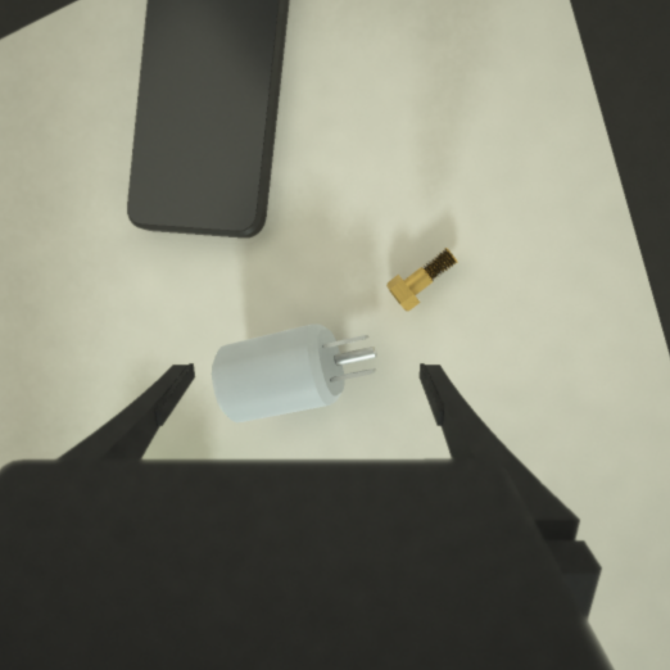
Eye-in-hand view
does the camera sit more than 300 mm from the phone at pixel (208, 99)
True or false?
false
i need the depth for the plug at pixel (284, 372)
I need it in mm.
It's 156 mm away.
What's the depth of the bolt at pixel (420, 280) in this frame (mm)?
Its depth is about 169 mm.
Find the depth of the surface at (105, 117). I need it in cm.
Depth: 21.5 cm.
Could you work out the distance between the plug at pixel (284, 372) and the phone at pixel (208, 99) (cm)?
I'd say 12.8 cm.
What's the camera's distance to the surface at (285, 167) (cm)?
19.3 cm, roughly.
